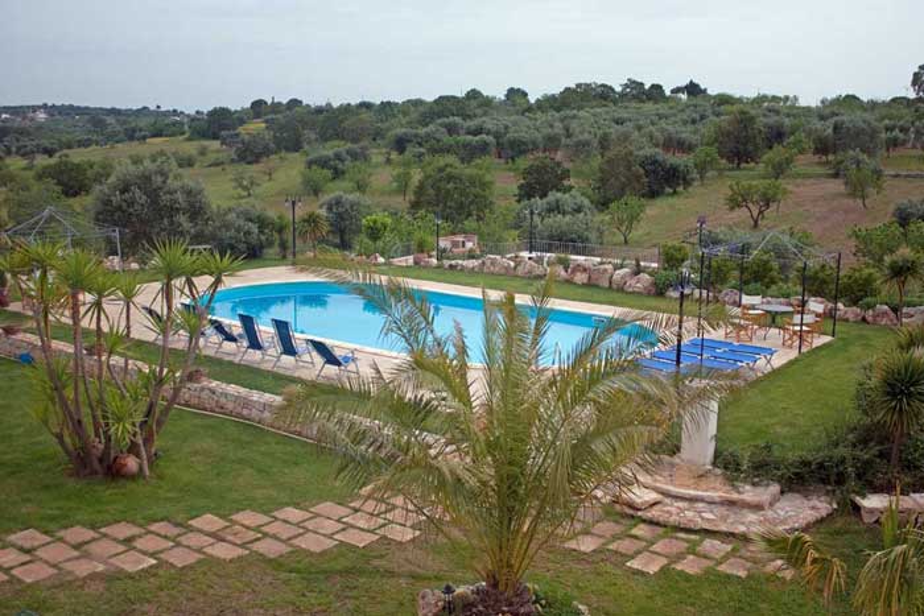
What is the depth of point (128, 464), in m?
8.008
